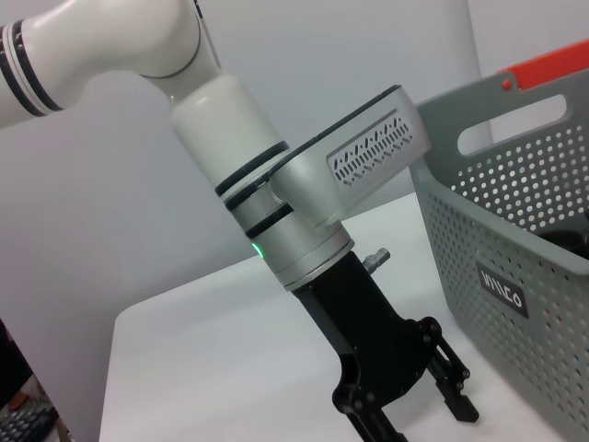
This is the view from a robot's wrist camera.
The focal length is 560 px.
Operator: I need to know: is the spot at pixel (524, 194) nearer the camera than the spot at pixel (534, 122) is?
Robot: yes
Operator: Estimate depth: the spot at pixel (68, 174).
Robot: approximately 28.6 inches
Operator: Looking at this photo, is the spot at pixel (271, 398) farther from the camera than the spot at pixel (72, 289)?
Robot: no
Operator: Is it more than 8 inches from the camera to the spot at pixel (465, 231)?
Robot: yes
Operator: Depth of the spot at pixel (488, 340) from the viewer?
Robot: approximately 16.5 inches
